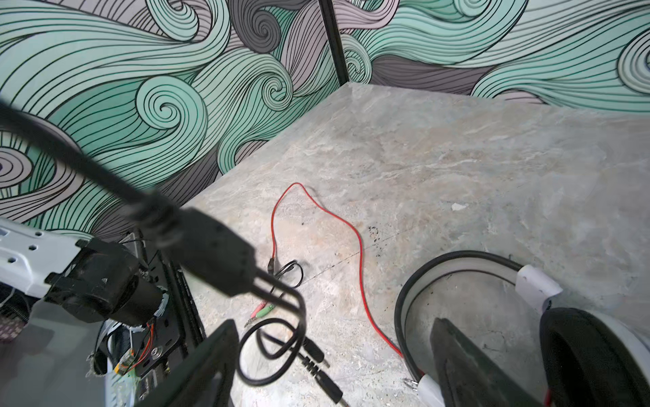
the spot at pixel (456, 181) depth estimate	40.2 centimetres
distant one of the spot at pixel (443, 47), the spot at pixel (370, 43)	the spot at pixel (370, 43)
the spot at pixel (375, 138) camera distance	55.4 centimetres
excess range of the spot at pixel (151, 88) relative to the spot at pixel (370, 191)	8.7 centimetres
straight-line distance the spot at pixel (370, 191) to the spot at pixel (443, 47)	40.6 centimetres
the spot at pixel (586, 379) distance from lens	15.8 centimetres
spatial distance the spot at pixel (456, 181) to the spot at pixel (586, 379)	28.8 centimetres
